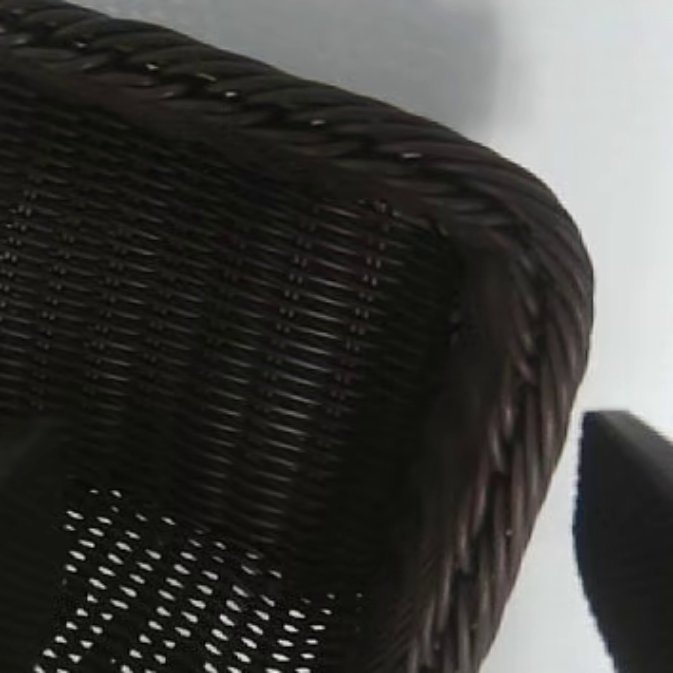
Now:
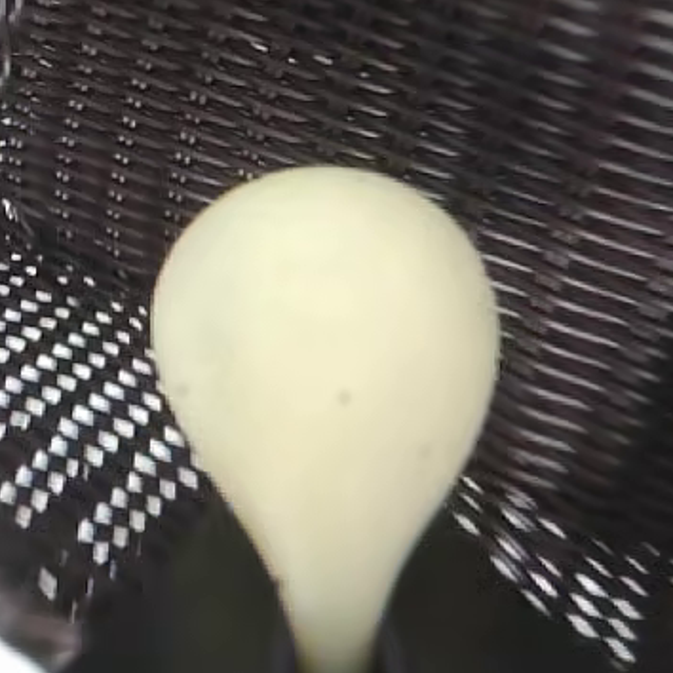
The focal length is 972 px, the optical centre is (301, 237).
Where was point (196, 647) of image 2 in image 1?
on the gripper
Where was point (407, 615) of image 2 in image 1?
on the gripper
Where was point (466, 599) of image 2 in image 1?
on the gripper
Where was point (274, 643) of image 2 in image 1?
on the gripper
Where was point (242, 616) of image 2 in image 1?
on the gripper
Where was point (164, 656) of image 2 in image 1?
on the gripper
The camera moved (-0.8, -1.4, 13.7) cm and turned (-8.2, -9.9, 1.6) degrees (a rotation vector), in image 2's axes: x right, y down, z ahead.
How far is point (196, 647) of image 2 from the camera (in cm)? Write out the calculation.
Match in image 1: it moves with the camera, so can't triangulate
Depth by eye ≈ 7.1 cm
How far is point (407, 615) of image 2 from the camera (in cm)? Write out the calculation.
Match in image 1: it moves with the camera, so can't triangulate
Depth by eye ≈ 7.5 cm
